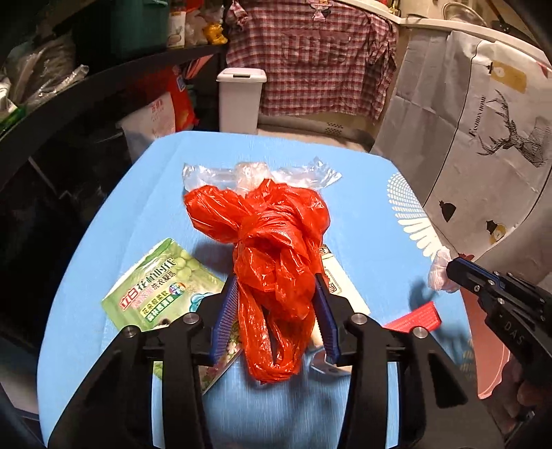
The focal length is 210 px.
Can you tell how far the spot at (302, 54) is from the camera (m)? Approximately 0.743 metres.
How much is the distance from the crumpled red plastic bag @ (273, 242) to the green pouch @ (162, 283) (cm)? I'd say 10.6 centimetres.
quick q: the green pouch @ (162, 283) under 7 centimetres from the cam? Nope.
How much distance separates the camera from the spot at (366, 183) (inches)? 12.2 inches or so.
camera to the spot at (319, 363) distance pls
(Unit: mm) Around 130 millimetres.
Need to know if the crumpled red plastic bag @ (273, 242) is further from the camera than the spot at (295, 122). Nope.
